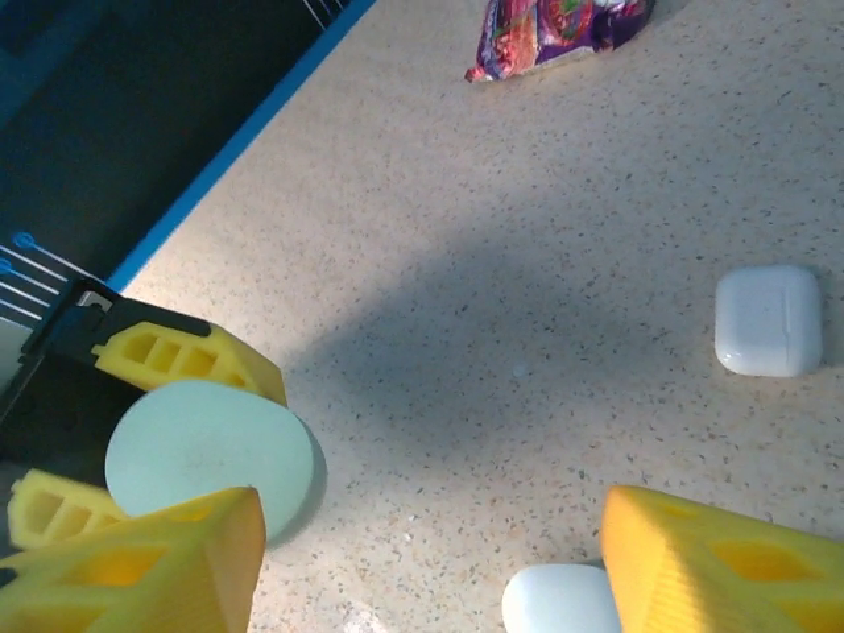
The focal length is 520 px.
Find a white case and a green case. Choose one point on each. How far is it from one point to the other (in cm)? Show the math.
White case: at (769, 321), depth ≈ 24.8 cm
Green case: at (211, 455), depth ≈ 13.7 cm
Gap across the image ≈ 22.7 cm
Depth gap = 24.8 - 13.7 = 11.1 cm
Straight-line distance = √(gap across the image² + depth gap²) = √(22.7² + 11.1²) = 25.3 cm
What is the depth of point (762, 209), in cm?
29.5
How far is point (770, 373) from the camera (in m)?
0.25
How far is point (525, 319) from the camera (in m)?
0.33
